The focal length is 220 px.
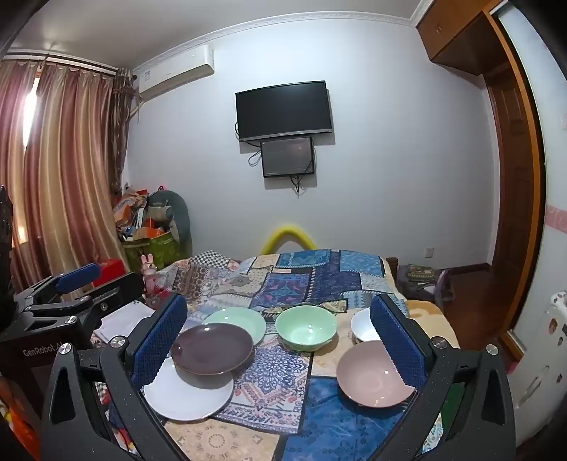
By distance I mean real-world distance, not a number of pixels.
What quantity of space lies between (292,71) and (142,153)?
5.512 feet

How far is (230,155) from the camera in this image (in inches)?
68.16

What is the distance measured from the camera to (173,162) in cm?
183.7

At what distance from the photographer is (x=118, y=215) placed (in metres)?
1.619

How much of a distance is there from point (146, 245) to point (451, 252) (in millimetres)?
2692

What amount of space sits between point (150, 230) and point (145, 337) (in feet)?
5.861

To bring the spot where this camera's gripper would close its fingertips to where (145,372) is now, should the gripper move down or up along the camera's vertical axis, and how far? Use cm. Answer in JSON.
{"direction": "down", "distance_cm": 2.0}

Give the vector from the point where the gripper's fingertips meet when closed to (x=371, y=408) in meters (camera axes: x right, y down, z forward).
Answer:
(0.160, 0.259, 0.132)

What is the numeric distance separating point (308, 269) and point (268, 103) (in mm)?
1309

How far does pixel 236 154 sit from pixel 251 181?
0.270m

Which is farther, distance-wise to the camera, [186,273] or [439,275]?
[439,275]

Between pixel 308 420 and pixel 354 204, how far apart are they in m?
1.594

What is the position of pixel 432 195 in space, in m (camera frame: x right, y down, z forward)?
(1.314, -0.337, 1.499)

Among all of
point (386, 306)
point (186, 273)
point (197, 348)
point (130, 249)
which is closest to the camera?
point (386, 306)

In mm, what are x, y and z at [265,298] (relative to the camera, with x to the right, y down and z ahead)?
(-45, 242, 828)

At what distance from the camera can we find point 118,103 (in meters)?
1.523

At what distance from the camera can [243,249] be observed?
1931mm

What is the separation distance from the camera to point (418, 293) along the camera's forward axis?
4.360 ft

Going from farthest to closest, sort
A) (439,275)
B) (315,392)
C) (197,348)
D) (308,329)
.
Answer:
(439,275)
(308,329)
(197,348)
(315,392)

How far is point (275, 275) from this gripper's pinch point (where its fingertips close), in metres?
0.869

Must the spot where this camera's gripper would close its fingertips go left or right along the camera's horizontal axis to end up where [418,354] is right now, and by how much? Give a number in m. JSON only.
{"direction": "right", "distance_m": 0.055}

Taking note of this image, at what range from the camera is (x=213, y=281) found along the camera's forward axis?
113.2cm

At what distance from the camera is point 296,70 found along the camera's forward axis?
143.0 centimetres

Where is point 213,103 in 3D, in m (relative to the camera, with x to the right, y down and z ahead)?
(-0.566, -1.173, 1.626)

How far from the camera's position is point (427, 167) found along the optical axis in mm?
1447

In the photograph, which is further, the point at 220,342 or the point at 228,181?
the point at 228,181

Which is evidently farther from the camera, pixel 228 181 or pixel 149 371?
pixel 228 181
